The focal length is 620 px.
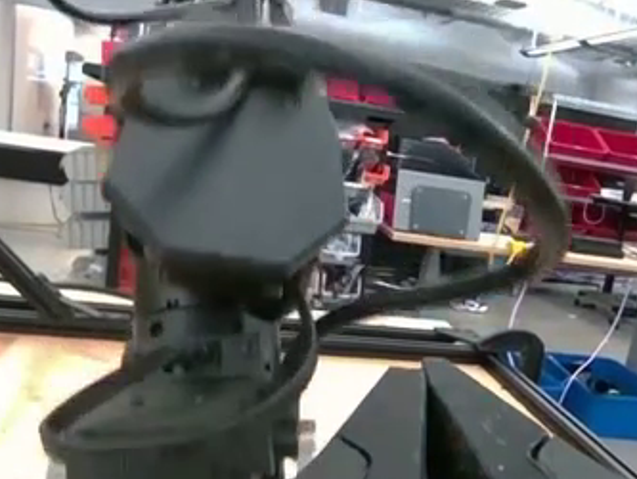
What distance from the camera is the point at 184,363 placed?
0.217 meters

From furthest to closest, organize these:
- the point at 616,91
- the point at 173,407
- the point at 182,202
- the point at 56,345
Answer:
the point at 616,91 > the point at 56,345 > the point at 173,407 > the point at 182,202

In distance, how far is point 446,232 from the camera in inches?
93.30

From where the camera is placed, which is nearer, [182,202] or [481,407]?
[481,407]

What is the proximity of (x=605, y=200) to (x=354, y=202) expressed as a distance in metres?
2.116

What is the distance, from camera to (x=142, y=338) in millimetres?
224

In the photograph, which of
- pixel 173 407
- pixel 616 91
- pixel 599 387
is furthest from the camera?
pixel 616 91

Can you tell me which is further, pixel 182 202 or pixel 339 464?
pixel 182 202

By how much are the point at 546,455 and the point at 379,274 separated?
2.629 meters

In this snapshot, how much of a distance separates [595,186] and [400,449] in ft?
13.481

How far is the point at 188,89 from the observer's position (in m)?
0.171

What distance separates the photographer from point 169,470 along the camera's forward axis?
15.9 centimetres

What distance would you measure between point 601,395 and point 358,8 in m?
3.490

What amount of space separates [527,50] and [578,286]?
192.3 cm

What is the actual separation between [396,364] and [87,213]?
2.198 m

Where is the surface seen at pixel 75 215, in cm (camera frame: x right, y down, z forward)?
(-102.2, -9.7, 269.4)

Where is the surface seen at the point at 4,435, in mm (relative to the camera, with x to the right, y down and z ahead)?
(-235, 148, 471)

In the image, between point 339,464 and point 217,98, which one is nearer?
point 339,464

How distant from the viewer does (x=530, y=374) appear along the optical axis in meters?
0.769

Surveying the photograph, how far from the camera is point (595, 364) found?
276.0 cm

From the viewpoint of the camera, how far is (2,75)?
4.537 m

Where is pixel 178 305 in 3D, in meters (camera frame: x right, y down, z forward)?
(-0.049, 0.024, 0.221)

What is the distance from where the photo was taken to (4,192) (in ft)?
10.624
